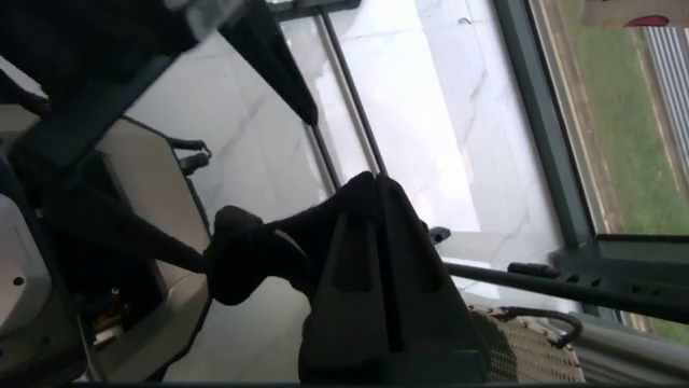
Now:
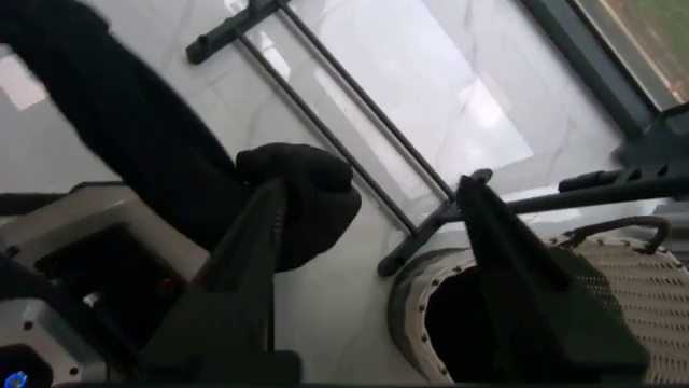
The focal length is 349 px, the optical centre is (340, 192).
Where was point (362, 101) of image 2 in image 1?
[360, 127]
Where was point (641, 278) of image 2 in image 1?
[544, 367]
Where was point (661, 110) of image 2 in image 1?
[597, 232]
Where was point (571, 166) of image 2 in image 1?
[515, 253]
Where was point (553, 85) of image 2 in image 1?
[523, 178]
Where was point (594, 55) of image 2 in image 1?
[563, 166]
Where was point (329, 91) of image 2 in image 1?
[335, 106]
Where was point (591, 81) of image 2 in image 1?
[553, 187]
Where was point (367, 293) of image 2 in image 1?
[301, 304]
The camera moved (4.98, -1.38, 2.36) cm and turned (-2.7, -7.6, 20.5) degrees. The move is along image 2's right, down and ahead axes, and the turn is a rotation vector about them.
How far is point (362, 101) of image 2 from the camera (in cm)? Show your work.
In image 1: (360, 127)
Lens distortion: small
Without the rotation = (360, 127) rotated by (2.7, 7.6, -20.5) degrees = (379, 98)
Disparity in x = 379 - 362 = 17 px
Pixels from centre = 379 - 340 = 39 px
Depth = (focal length · move right - pixels from centre · move ahead) / disparity = (349 · 4.98 - 39 · 2.36) / 17 = (1738.02 - 92.04) / 17 = 1645.98 / 17 = 96.8 cm
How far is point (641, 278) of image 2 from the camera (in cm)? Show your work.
In image 1: (544, 367)
Lens distortion: small
Without the rotation = (544, 367) rotated by (2.7, 7.6, -20.5) degrees = (658, 267)
Disparity in x = 658 - 641 = 17 px
Pixels from centre = 658 - 340 = 318 px
Depth = (focal length · move right - pixels from centre · move ahead) / disparity = (349 · 4.98 - 318 · 2.36) / 17 = (1738.02 - 750.48) / 17 = 987.54 / 17 = 58.1 cm
